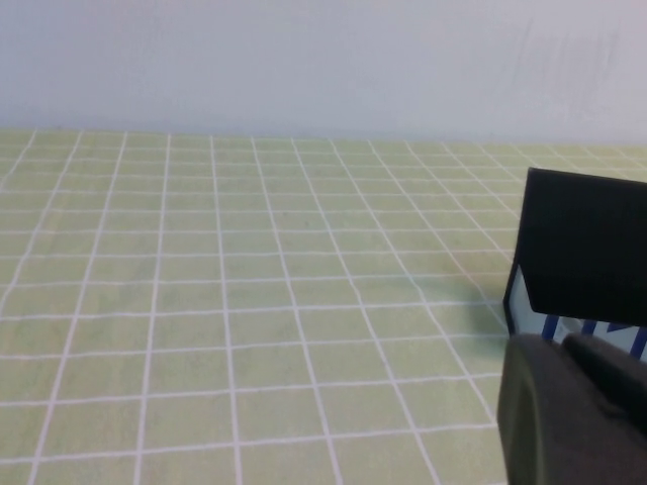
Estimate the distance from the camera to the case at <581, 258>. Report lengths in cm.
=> 43.7
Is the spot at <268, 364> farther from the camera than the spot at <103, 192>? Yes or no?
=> No.
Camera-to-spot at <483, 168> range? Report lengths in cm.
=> 79.9
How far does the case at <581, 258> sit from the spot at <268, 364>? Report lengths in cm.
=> 23.5
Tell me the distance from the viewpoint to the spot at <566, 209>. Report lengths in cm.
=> 43.5
